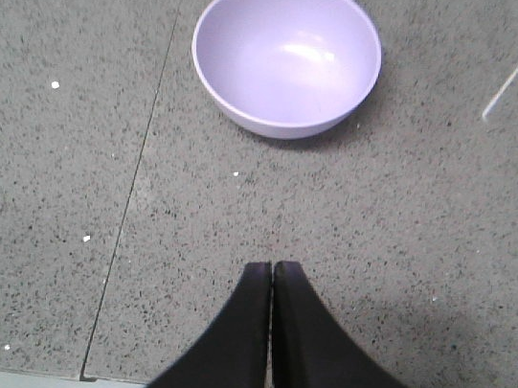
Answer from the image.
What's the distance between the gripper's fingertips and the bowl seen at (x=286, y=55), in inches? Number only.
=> 11.7
